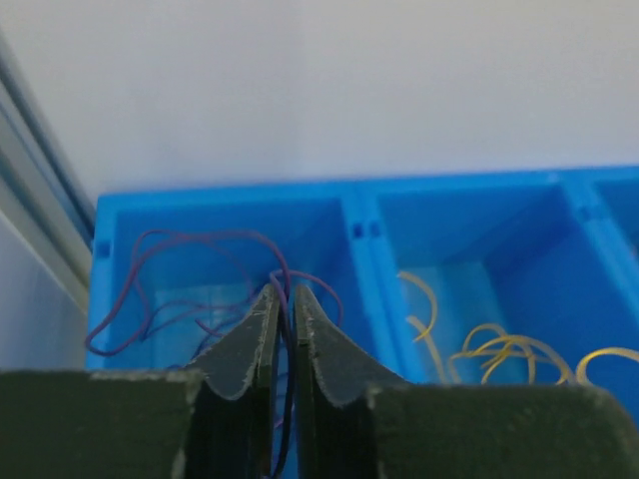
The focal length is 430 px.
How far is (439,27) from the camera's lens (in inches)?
7.61

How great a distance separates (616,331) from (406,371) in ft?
0.468

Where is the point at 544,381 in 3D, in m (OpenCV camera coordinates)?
(0.165, 0.105, 0.326)

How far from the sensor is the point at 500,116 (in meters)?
0.251

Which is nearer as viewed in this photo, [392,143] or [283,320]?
[283,320]

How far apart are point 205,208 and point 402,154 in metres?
0.123

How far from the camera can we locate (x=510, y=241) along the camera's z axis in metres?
0.348

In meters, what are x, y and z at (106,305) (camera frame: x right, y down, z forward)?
(-0.107, 0.033, 0.209)

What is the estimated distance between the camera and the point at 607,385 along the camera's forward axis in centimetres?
27.5

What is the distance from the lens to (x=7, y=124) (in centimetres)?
17.2

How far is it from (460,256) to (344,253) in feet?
0.494

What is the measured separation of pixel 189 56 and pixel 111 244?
10.9cm

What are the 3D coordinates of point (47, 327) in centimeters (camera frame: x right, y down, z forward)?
(-16.6, 5.4, 25.0)

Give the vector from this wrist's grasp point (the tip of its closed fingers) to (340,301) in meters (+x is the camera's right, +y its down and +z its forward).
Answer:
(0.025, 0.021, 0.129)

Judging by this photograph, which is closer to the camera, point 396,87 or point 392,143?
point 396,87

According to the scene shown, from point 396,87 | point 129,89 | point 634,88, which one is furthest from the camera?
point 634,88

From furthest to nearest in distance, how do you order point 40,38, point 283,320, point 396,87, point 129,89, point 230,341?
point 396,87, point 129,89, point 40,38, point 283,320, point 230,341

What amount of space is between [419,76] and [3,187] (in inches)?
8.19

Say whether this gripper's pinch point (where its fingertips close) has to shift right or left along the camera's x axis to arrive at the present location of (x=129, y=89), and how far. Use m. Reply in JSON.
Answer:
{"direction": "left", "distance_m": 0.075}

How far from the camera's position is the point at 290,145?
0.790ft

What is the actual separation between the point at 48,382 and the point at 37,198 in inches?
8.67

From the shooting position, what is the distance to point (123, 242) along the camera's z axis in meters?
0.242

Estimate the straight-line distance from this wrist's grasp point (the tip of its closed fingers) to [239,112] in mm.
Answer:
109

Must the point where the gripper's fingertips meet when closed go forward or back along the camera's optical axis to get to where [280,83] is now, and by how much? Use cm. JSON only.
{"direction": "forward", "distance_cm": 5.5}

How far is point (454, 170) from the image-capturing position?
0.286 meters

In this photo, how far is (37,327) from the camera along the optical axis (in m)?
0.236
